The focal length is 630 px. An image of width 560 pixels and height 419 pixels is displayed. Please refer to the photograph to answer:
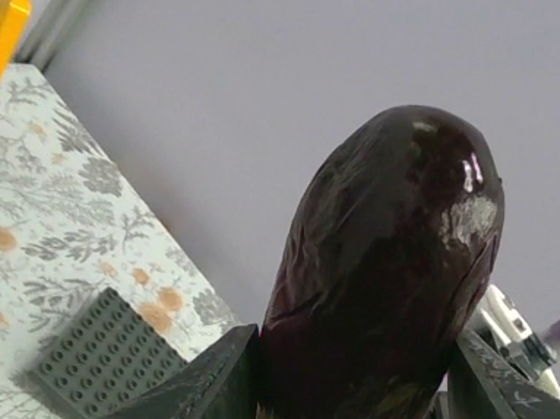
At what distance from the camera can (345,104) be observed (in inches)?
26.83

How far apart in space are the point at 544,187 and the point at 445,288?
0.537 meters

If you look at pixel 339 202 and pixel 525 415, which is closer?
pixel 525 415

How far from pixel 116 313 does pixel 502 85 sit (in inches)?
16.71

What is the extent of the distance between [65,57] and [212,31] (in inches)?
8.67

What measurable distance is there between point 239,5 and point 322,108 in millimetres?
148

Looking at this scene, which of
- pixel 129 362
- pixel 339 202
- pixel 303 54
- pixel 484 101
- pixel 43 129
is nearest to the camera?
pixel 339 202

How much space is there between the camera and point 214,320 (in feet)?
2.340

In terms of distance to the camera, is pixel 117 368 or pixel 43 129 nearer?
pixel 117 368

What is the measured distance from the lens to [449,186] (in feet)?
0.362

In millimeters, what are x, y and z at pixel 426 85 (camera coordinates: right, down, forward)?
(149, -126, 637)

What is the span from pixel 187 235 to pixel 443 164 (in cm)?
69.4

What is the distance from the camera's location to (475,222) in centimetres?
11.3

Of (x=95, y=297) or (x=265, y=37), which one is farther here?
(x=265, y=37)

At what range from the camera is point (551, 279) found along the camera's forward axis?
60.7cm

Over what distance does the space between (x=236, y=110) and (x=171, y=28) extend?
0.122m

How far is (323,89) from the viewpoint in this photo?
690 mm

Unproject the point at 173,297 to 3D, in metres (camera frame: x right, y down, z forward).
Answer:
(-0.114, 0.096, 0.697)

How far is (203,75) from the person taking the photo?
75.6 cm

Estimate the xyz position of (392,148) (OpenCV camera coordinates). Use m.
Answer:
(0.020, -0.011, 0.113)

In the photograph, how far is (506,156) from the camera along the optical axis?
61.0 cm

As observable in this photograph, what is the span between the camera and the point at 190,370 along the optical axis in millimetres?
113

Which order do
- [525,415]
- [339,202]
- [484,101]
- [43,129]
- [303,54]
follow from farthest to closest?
[43,129]
[303,54]
[484,101]
[339,202]
[525,415]
